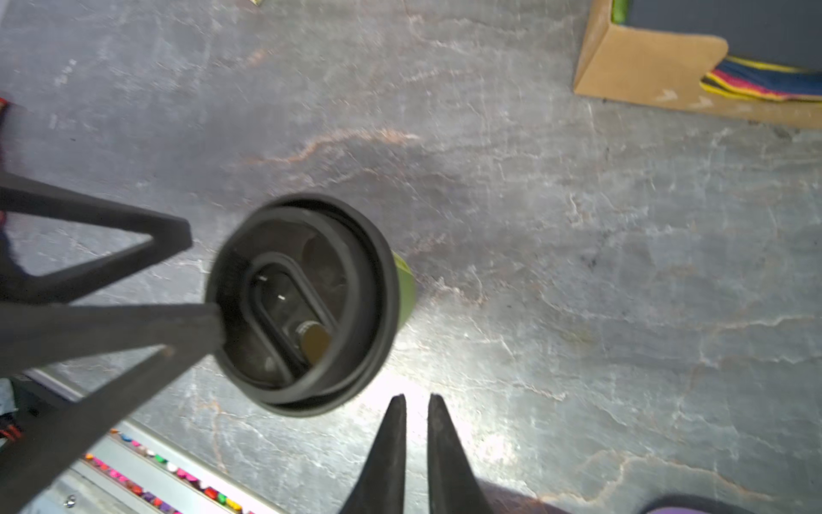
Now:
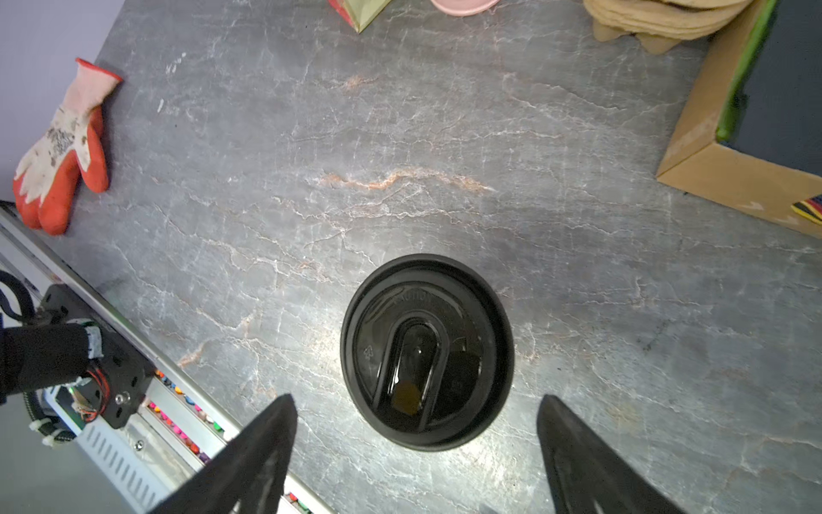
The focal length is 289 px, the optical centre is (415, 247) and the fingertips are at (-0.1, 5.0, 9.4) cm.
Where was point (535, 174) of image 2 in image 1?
[455, 112]
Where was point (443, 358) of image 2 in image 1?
[309, 291]
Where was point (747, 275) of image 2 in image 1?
[675, 169]
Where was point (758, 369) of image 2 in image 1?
[701, 260]
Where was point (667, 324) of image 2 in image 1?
[608, 236]
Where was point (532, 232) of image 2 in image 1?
[462, 171]
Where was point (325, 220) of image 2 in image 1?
[246, 206]
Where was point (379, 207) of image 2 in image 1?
[302, 179]
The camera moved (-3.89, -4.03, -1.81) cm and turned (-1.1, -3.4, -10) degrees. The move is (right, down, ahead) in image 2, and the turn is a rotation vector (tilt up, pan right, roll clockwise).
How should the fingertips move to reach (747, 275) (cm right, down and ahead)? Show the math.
Same point in image 1: (675, 169)
Lens distortion: small, but non-square pixels can throw off triangulation
Estimated depth ≈ 20.6 cm
Right of the camera = (x - centre x) * depth / focal length = (747 - 415) * 20.6 / 289 = 23.7 cm
Down from the camera = (y - centre y) * depth / focal length = (275 - 247) * 20.6 / 289 = 2.0 cm
Offset = (right, down, depth) - fingertips = (23.7, 2.0, 20.6) - (-0.1, 5.0, 9.4) = (23.8, -3.0, 11.2) cm
Would closing now pinch that exact spot? no
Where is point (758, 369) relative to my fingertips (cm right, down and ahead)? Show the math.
Same point in image 1: (701, 260)
Lens distortion: small, but non-square pixels can throw off triangulation
Estimated depth ≈ 19.8 cm
Right of the camera ≈ 23.5 cm
Down from the camera ≈ 7.8 cm
Offset = (right, down, depth) - fingertips = (23.5, 7.8, 19.8) - (-0.1, 5.0, 9.4) = (23.6, 2.8, 10.4) cm
Would closing now pinch that exact spot? no
